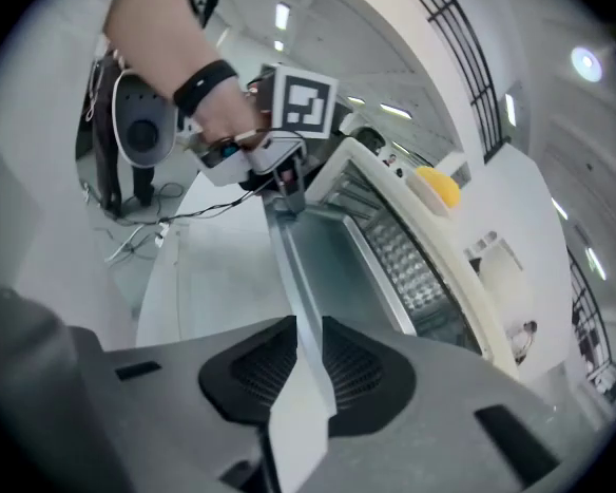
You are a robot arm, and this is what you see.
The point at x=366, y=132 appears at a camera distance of 86.4 cm.
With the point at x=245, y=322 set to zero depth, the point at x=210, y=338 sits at -15.4 cm.
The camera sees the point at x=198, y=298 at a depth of 20.5 cm.
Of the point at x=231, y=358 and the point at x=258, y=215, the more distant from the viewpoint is the point at x=258, y=215.
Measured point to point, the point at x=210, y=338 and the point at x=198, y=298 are 18.0 cm apart.
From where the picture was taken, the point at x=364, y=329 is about 8.4 cm away.
